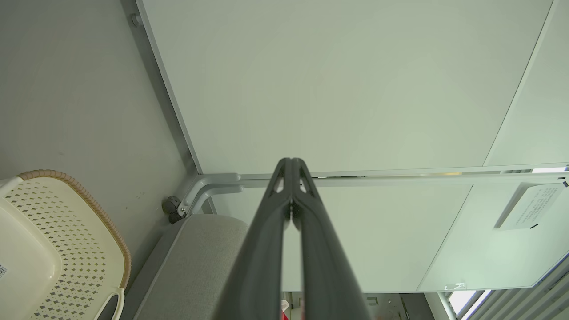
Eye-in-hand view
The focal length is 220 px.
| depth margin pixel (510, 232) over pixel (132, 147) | 15.3 in |
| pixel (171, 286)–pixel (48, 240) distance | 11.0 in |
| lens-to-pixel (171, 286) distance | 21.1 in |
